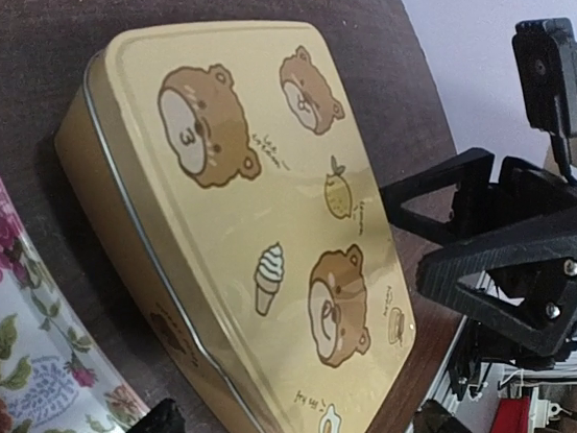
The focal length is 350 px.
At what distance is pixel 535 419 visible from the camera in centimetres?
90.4

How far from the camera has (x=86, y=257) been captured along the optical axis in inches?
4.84

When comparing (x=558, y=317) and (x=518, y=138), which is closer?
(x=558, y=317)

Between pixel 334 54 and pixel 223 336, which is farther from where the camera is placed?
pixel 334 54

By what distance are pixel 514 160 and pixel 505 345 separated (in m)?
0.326

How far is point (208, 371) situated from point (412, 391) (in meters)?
0.256

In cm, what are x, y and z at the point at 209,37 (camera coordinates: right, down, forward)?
(-2.6, -5.9, 10.4)

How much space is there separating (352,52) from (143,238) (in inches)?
11.27

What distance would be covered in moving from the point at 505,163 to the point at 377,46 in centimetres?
24.1

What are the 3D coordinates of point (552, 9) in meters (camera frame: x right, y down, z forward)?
(0.411, -0.335, 0.382)

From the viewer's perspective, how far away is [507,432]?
482 millimetres

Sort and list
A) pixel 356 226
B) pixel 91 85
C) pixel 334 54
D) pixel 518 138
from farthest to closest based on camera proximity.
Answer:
1. pixel 518 138
2. pixel 334 54
3. pixel 356 226
4. pixel 91 85

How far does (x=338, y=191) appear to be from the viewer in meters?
0.149

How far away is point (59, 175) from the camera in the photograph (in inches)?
4.70

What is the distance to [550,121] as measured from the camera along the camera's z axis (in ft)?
0.405

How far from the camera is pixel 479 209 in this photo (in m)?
0.187

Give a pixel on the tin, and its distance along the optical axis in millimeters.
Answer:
[257, 218], 113 millimeters

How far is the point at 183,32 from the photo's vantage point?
9.7 centimetres
